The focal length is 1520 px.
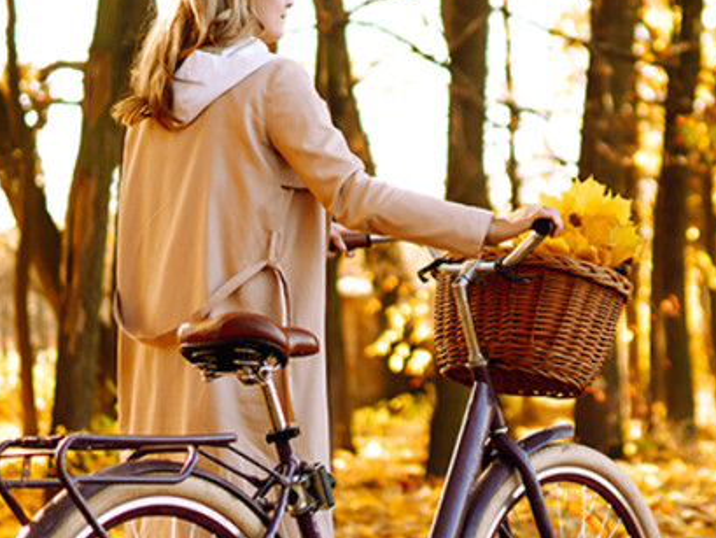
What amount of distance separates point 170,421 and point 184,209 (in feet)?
1.67

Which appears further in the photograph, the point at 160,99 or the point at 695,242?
the point at 695,242

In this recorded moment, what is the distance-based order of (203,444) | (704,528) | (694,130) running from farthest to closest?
(694,130) → (704,528) → (203,444)

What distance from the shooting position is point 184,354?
3.28m

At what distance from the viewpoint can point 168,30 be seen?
11.9 feet

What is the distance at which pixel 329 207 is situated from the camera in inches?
139

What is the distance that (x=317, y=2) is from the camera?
12.1 meters

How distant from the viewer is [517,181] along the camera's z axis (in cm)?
1512

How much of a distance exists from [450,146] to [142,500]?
8.94m

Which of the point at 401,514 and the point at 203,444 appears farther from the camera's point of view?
the point at 401,514

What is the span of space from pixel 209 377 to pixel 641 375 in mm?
21446

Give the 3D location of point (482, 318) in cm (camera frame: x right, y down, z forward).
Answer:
(31, 12, 372)

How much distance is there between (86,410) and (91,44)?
8.47 ft

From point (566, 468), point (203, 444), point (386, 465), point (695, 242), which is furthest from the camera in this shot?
point (695, 242)

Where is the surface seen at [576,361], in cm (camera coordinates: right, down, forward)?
(53, 22, 364)

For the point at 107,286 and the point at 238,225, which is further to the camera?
the point at 107,286

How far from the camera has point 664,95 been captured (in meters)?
15.1

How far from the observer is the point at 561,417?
22521 mm

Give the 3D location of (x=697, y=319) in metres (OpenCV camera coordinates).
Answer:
(7.36, 1.10, 32.63)

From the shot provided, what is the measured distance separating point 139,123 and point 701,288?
20.5 meters

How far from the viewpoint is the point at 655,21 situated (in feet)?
62.5

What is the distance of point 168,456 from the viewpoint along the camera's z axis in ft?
10.7

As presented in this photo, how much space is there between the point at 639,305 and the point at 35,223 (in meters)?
12.5
